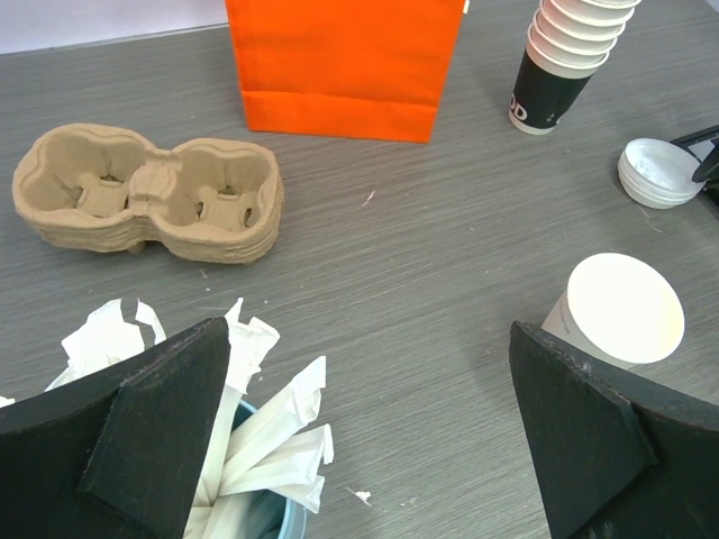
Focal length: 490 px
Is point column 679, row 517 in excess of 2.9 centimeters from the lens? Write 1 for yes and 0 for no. 1
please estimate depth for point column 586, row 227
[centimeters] 52.1 centimeters
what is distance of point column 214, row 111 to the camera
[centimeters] 57.2 centimeters
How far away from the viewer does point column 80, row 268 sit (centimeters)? 46.1 centimeters
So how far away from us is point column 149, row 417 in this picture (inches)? 3.9 inches
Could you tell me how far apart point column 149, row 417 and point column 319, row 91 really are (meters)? 0.466 meters
